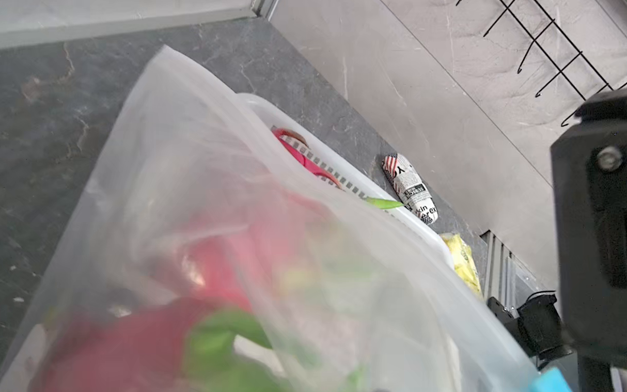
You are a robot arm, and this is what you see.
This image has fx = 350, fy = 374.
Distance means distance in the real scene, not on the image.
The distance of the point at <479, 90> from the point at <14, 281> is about 77.3 cm.
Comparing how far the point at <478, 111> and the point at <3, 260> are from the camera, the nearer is the point at <3, 260>.
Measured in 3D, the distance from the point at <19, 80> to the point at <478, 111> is 74.4 cm.
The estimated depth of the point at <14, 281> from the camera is 32.0 cm.
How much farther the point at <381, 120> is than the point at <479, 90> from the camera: 13.8 cm.
